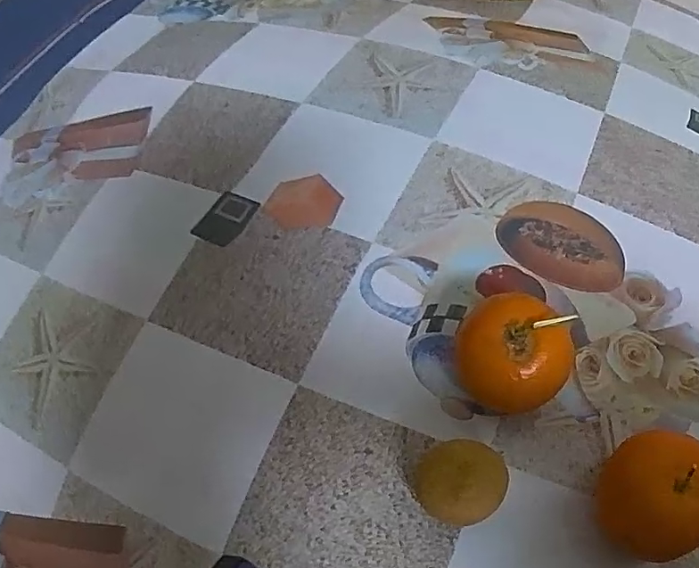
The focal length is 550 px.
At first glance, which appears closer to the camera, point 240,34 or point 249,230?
point 249,230

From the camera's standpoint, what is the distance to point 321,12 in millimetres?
305

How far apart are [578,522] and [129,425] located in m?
0.154

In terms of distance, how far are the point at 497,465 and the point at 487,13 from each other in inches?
10.89

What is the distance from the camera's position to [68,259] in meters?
0.219

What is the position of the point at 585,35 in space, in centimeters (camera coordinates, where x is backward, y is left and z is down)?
(-29.4, -13.2, -16.1)

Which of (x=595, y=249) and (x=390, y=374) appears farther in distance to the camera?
(x=595, y=249)

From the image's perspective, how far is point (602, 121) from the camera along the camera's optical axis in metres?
0.244

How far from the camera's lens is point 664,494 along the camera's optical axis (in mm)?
121

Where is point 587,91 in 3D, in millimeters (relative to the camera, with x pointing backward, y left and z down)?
(-258, -117, -107)

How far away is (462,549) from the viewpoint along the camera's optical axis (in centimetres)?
14.7

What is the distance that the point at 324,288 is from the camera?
0.654 feet

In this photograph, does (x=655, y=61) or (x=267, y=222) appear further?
(x=655, y=61)

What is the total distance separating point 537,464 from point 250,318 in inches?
4.37

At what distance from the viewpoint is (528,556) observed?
14.4 centimetres

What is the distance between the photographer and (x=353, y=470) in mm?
163

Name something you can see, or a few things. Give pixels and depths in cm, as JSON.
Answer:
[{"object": "smaller orange", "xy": [516, 352], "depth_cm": 14.9}, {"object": "large orange", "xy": [659, 495], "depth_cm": 12.2}]

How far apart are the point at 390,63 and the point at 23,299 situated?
205 mm
